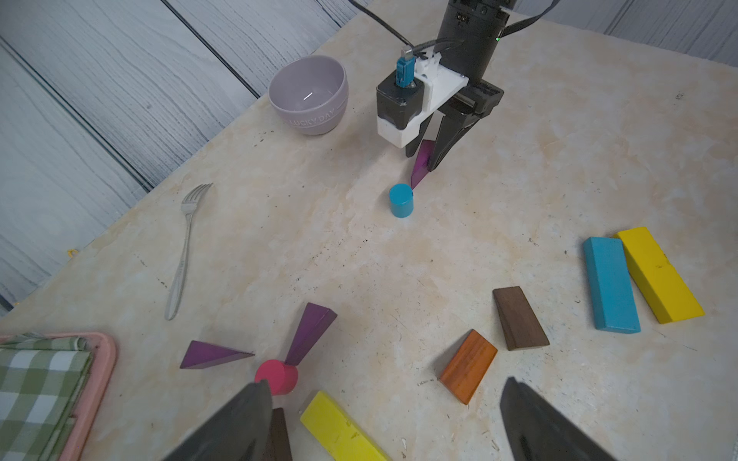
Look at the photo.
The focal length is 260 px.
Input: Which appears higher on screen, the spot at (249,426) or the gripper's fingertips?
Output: The gripper's fingertips.
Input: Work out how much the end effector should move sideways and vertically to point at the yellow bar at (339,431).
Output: 0.034 m left and 0.151 m down.
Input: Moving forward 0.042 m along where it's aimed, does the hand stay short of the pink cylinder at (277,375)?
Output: Yes.
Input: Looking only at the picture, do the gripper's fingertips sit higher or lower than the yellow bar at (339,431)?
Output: Higher.
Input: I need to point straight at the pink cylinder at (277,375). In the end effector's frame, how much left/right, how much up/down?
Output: 0.092 m left and 0.120 m down.
